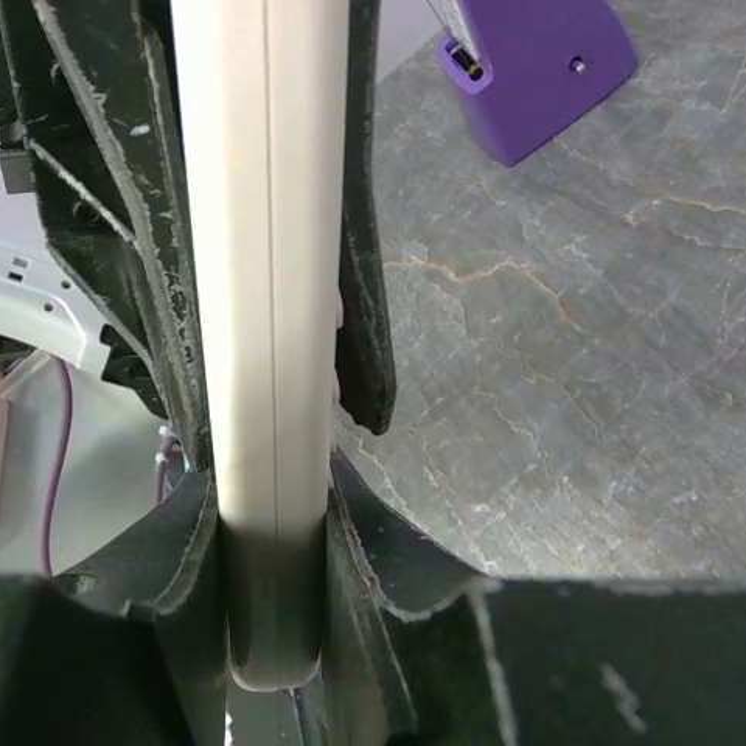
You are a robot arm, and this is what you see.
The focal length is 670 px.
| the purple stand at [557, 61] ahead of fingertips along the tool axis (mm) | 345 |
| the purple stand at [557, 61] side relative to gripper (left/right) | right |
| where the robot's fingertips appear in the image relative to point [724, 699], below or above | above |
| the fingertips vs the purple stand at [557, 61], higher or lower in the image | lower |
